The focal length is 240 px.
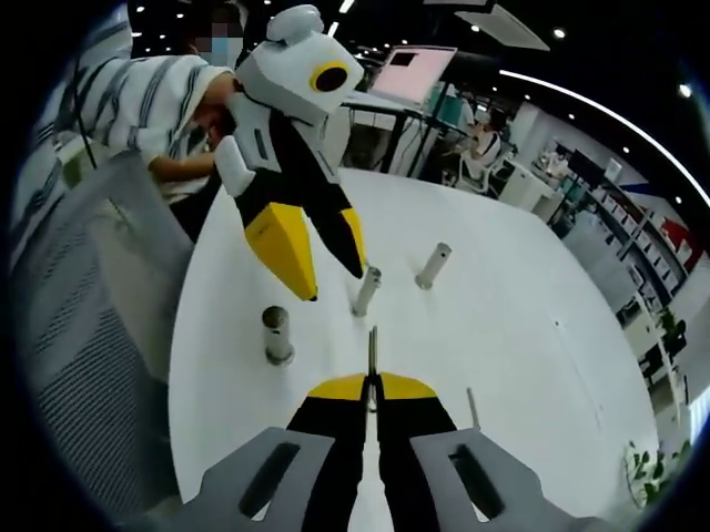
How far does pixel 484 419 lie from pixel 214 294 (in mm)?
321

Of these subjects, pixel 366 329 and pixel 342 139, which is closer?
pixel 366 329

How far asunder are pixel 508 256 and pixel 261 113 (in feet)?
1.709

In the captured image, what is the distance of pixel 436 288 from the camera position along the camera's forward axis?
1.038 ft

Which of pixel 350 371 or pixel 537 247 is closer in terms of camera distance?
pixel 350 371

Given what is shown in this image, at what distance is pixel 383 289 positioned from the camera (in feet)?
0.948

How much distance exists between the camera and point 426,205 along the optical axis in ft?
1.636

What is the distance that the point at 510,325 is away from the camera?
1.002 ft

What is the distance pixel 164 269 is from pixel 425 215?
1.492 feet

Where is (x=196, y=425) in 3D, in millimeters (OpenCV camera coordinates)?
(-139, 127, 124)

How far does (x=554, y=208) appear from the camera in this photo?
275.5cm

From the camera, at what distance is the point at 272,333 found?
150 millimetres

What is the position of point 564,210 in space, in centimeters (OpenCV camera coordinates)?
(338.9, -104.6, 286.2)

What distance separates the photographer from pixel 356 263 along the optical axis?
0.159 m

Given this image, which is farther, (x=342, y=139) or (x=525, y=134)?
(x=525, y=134)

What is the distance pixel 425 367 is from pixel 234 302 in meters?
0.211

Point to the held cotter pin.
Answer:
[373, 353]

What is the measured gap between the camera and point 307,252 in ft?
0.366
